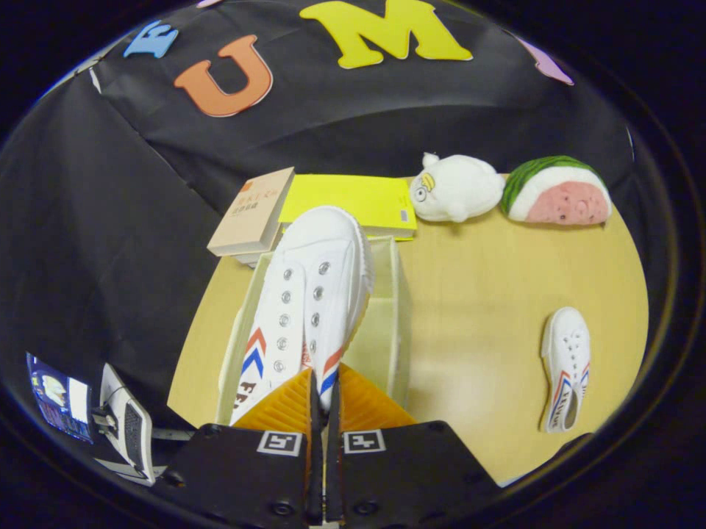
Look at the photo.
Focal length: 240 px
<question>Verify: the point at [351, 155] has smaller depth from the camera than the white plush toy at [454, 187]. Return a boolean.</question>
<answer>false</answer>
